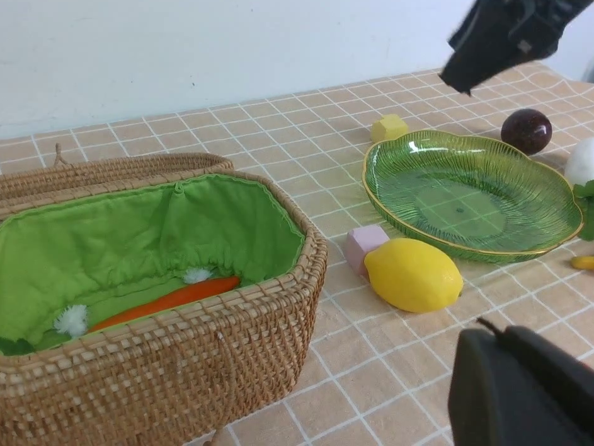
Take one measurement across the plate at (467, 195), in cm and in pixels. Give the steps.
Physical span ≈ 24.2 cm
Opposite edges: (363, 182), (581, 212)
Span in pixels = sqrt((581 - 363)^2 + (212 - 182)^2) = 220 px
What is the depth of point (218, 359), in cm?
37.4
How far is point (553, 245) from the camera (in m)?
0.603
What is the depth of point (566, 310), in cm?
58.2
